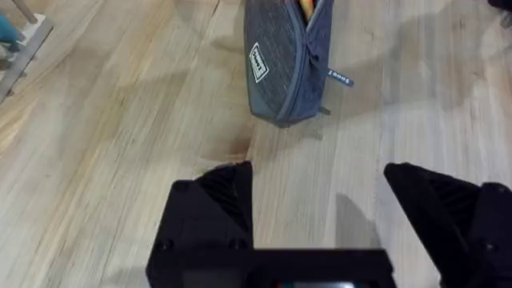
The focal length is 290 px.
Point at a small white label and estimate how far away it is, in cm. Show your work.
Position in the image: (260, 68)
Opposite edges: (254, 45), (263, 79)
Apparent size = √((263 - 254)² + (79 - 45)²) = 35 px
True size ≈ 3.8 cm
Depth = focal length · true size / apparent size = 290 · 3.8 / 35 = 31.5 cm
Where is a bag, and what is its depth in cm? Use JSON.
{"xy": [286, 40], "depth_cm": 26.2}
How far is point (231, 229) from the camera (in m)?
0.11
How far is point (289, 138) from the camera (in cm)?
31.7
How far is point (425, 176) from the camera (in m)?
0.14
